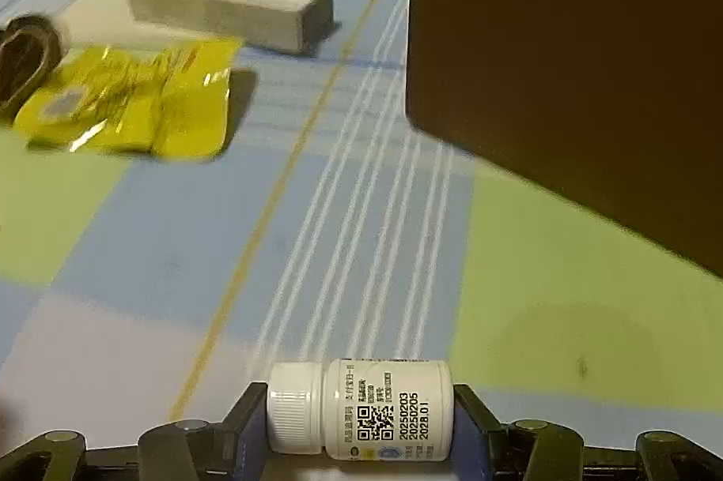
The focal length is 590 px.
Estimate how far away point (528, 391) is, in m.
0.174
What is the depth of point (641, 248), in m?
0.213
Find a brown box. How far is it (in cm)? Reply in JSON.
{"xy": [652, 35], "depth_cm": 16.2}
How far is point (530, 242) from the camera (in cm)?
21.5
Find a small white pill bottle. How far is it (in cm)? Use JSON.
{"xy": [358, 410], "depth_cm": 12.9}
